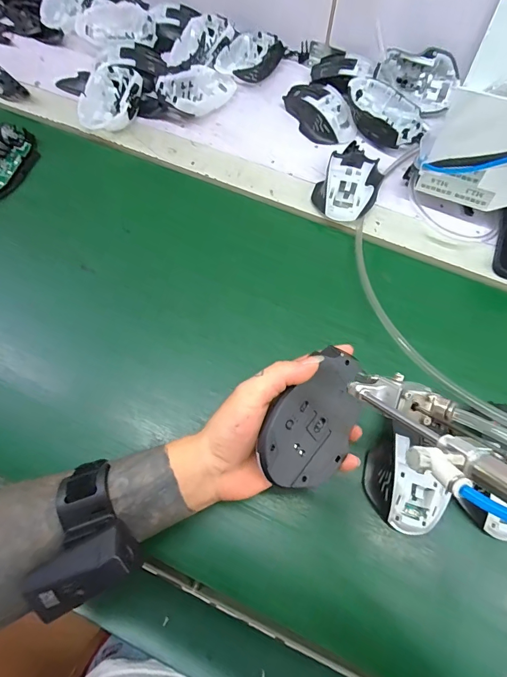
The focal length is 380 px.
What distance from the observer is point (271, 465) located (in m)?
0.272

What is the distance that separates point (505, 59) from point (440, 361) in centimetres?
43.2

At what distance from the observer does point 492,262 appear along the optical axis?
45.4 cm

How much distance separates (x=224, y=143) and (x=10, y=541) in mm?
508

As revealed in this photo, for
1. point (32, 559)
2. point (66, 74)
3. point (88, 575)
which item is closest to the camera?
point (88, 575)

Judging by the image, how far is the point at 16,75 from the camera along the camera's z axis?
570 millimetres

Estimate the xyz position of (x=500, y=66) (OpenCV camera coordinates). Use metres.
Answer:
(0.310, -0.341, 0.482)

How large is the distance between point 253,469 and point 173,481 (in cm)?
6.0

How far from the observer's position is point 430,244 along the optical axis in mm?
464

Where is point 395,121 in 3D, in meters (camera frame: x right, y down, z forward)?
(0.195, -0.297, 0.526)

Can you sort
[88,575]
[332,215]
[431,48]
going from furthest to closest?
[431,48] → [332,215] → [88,575]

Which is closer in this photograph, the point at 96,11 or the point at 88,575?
the point at 88,575

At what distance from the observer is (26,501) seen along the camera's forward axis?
278mm

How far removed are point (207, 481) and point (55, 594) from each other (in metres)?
0.114

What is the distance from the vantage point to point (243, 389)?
277 millimetres

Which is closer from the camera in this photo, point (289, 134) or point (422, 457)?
point (422, 457)

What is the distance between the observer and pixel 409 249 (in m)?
0.464

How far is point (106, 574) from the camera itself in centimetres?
23.0

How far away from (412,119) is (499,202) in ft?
0.586

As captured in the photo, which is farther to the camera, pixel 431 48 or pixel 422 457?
pixel 431 48

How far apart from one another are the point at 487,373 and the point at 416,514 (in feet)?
1.321

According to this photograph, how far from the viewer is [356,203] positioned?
0.455m

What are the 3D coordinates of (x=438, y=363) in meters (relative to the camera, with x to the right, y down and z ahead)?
(0.325, 0.044, 0.676)
